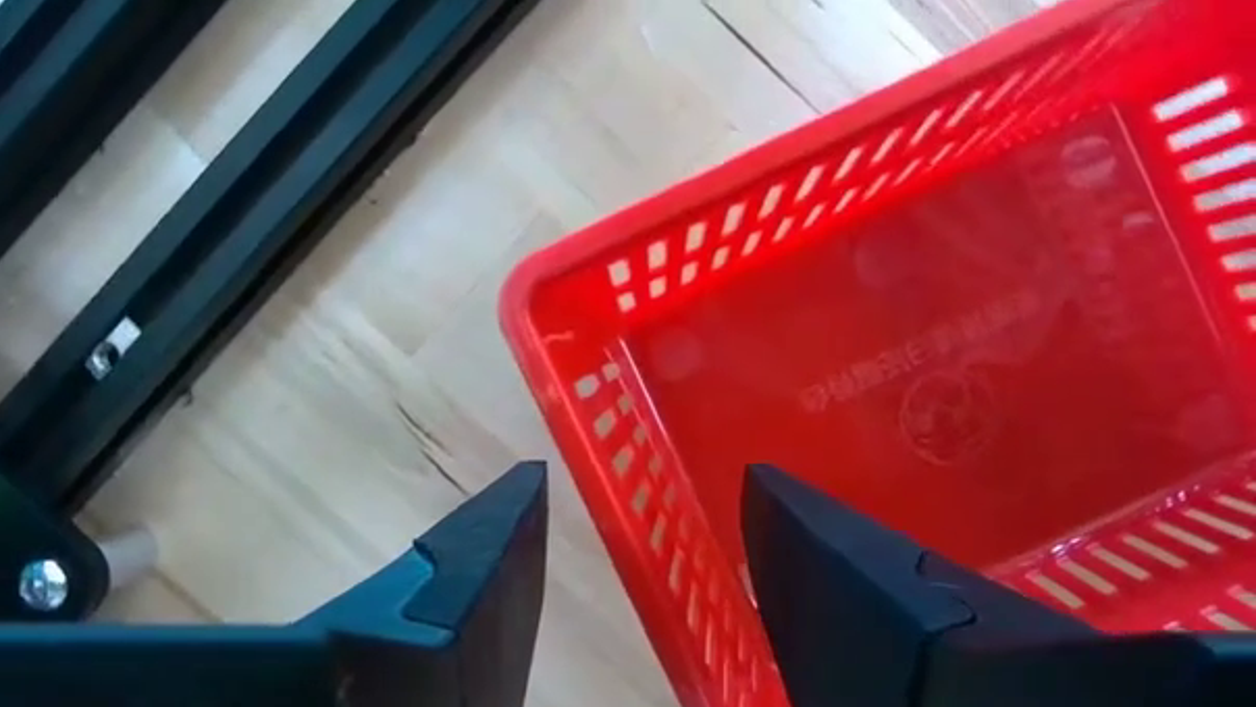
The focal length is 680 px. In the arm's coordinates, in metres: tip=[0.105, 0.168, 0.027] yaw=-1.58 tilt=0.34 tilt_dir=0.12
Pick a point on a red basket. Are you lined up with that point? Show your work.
Red basket: pixel (924, 394)
Where the gripper would land: (656, 488)
Error right in the image ≈ 0.061 m
Error up in the image ≈ 0.015 m
Image right, in the arm's axes = (cos(yaw), sin(yaw)) = (cos(-1.58), sin(-1.58)) = (-0.009, -1.000)
Image up, in the arm's axes = (-sin(yaw), cos(yaw)) = (1.000, -0.009)
Move = error right × image right + error up × image up = 0.061 × (-0.009, -1.000) + 0.015 × (1.000, -0.009) = (0.014, -0.061) m
Target = tip + move = (0.105, 0.168) + (0.014, -0.061) = (0.119, 0.107) m
Length of the move = √(0.014² + (-0.061)²) = 0.063 m
Lined up (within 0.02 m)? 0.063 ≥ 0.02, so no
